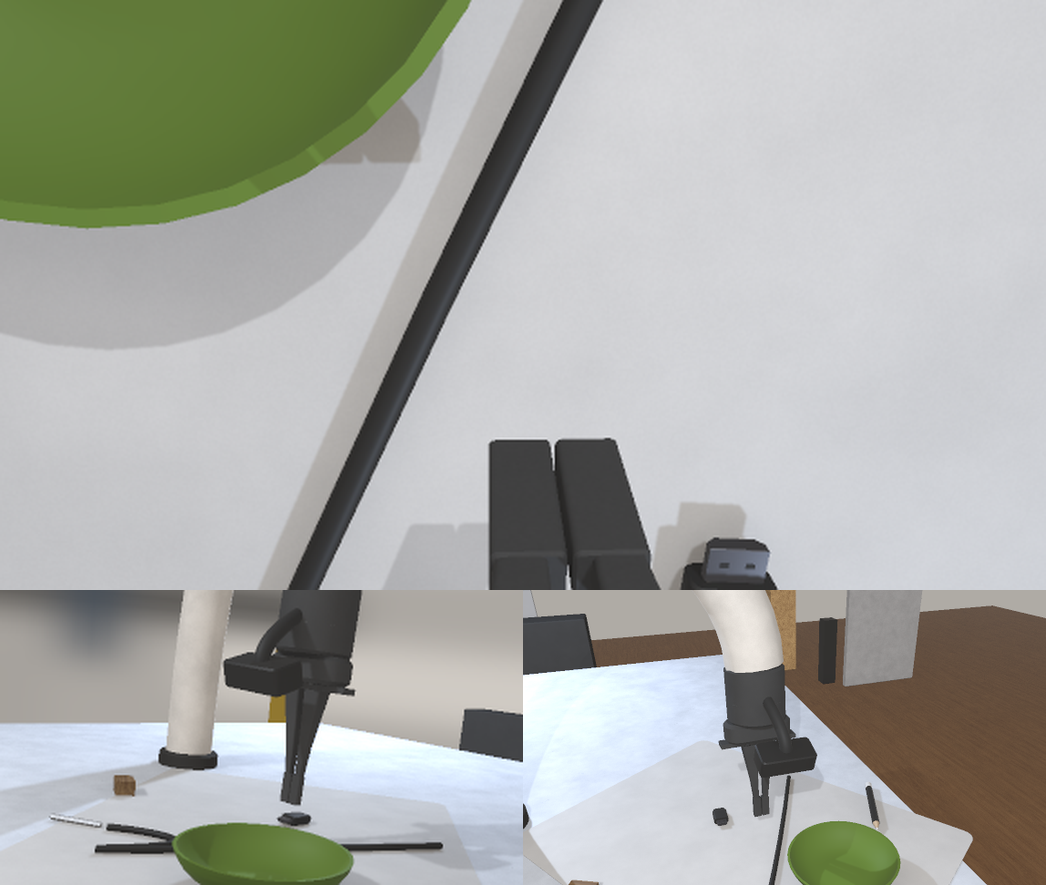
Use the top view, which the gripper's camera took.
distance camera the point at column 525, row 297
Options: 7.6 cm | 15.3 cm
15.3 cm
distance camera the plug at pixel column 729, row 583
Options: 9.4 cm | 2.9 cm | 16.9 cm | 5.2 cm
16.9 cm
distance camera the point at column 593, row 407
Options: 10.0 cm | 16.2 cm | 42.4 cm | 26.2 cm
16.2 cm
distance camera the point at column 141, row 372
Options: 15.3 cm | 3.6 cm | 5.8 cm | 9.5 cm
15.3 cm
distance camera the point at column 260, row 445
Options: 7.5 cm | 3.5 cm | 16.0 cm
16.0 cm
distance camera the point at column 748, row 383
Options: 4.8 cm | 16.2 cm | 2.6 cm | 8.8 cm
16.2 cm
